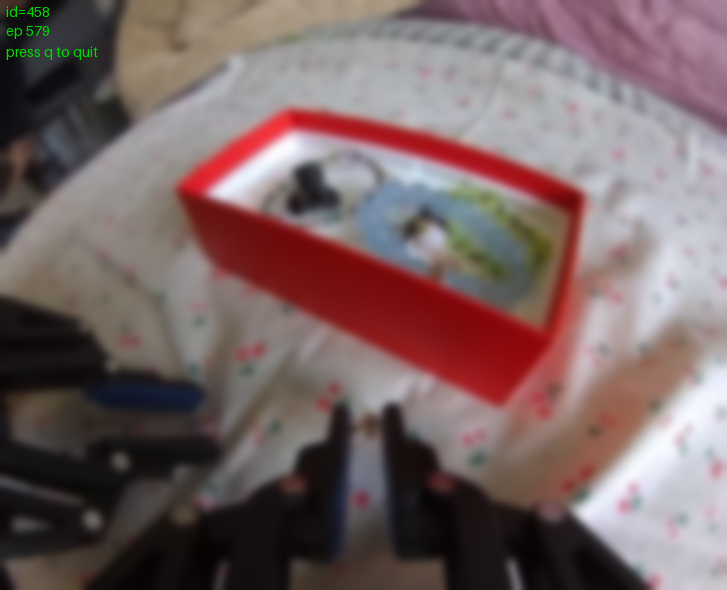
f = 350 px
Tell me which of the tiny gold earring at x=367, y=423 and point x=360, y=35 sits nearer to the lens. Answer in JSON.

{"answer": "tiny gold earring at x=367, y=423"}

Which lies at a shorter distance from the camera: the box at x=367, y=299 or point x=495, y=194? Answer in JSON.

{"answer": "box at x=367, y=299"}

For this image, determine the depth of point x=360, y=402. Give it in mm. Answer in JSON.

{"answer_mm": 144}

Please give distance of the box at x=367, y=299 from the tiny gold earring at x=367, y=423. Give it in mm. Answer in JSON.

{"answer_mm": 51}

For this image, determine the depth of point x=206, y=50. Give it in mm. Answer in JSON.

{"answer_mm": 455}

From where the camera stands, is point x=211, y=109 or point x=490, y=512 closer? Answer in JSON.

{"answer": "point x=490, y=512"}

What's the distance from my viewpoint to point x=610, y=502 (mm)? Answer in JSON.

{"answer_mm": 99}

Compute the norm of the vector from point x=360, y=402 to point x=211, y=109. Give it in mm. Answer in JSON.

{"answer_mm": 368}

